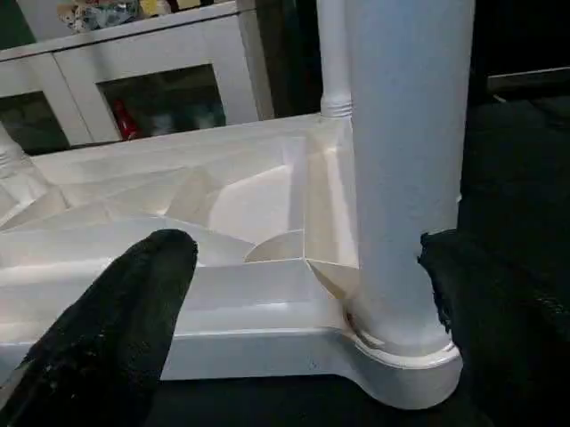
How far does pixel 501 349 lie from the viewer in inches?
2.87

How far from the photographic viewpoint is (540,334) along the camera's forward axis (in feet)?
0.215

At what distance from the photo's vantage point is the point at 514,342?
7.0 cm

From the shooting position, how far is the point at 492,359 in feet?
0.246

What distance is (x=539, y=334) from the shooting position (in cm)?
6.6

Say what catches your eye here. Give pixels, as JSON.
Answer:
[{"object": "ribbed underside", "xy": [223, 197]}]

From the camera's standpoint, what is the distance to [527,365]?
0.067 meters

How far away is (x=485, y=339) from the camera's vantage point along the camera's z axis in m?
0.077

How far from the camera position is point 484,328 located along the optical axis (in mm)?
77
